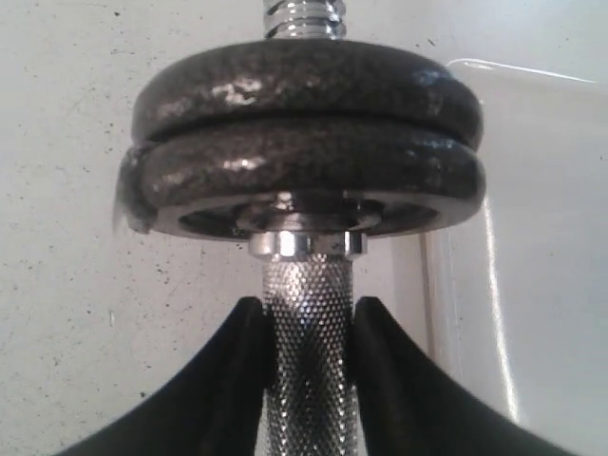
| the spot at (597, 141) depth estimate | 290 millimetres |
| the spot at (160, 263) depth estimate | 149 millimetres |
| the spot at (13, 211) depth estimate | 138 millimetres |
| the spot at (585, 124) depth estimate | 287 millimetres |
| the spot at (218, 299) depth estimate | 155 millimetres |
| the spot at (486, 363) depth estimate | 213 millimetres |
